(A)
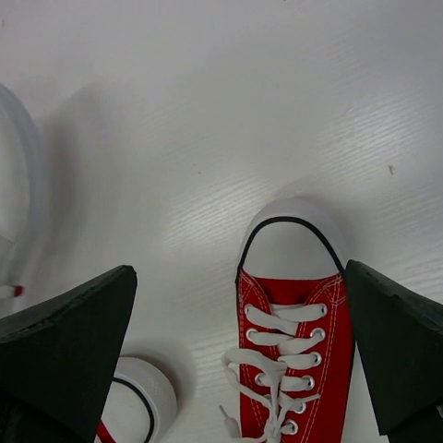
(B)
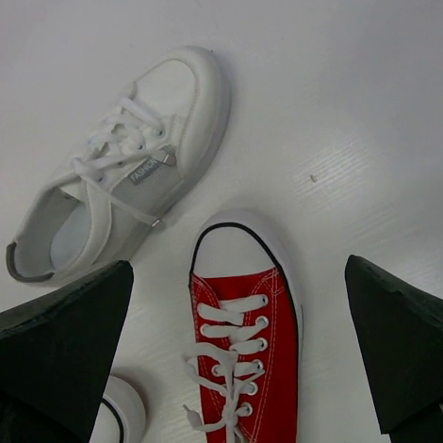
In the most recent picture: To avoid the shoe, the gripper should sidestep right.
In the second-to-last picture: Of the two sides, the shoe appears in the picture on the left.
